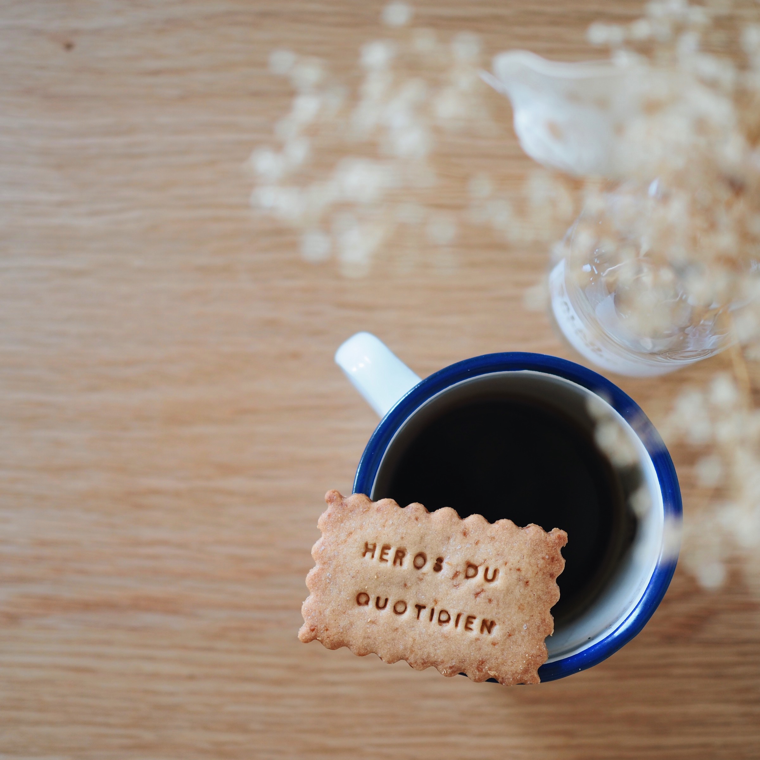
I'm wondering whether the clear glass is less wide than 3 cm. Return a boolean. -> false
Can you estimate how far the clear glass near column 640, row 285 is from the rectangular biscuit near column 432, row 589, in cm? Number only. -> 13.7
real length of the black coffee, in cm? Number only. -> 7.0
At what distance from the camera does the clear glass appear, in cm? Number only. -> 28.8
Please estimate the real-world length of the rectangular biscuit, taking its longest visible dimension. Use cm. Number only. -> 5.6
